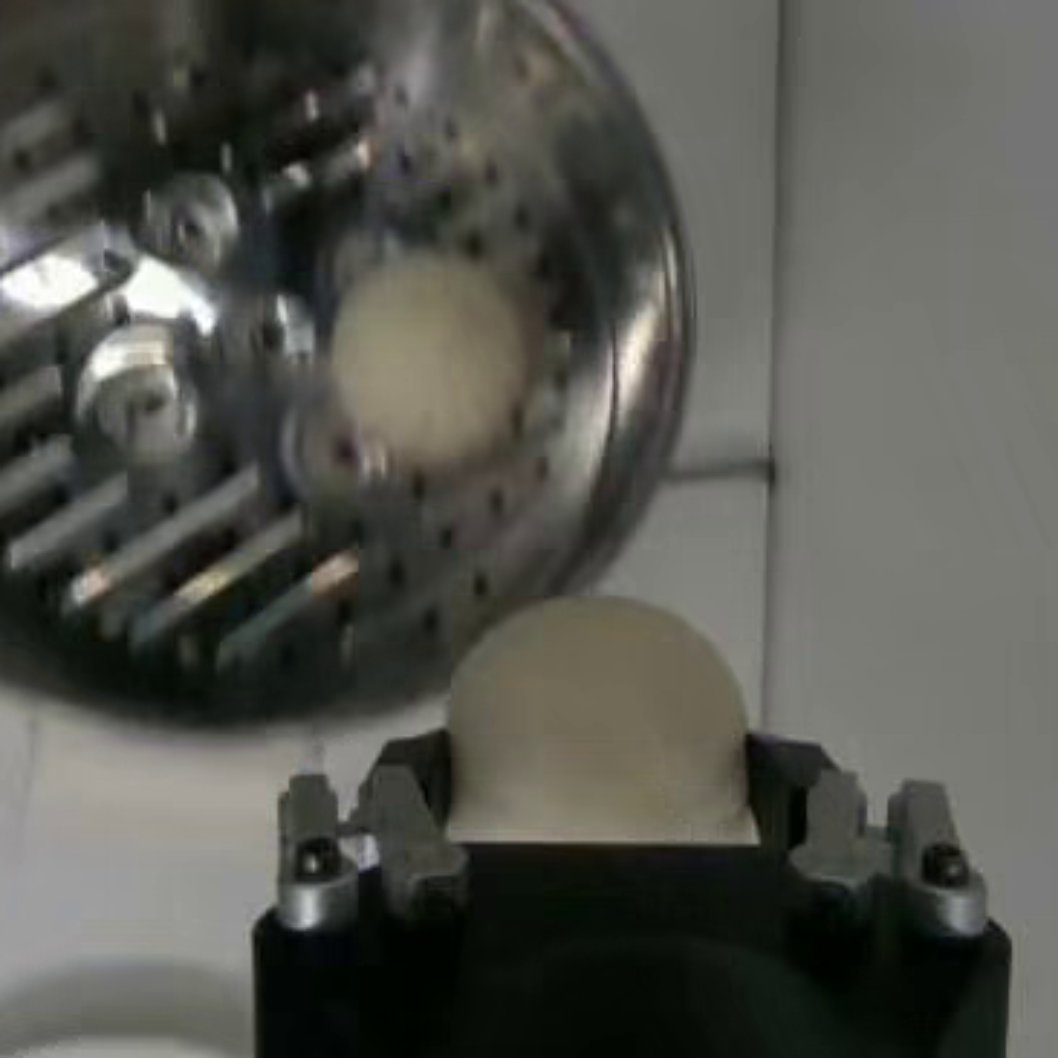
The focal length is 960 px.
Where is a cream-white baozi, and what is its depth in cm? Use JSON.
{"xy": [591, 718], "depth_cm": 22.4}
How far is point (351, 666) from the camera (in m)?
0.342
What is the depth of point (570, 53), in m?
0.348
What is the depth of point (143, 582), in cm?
33.8
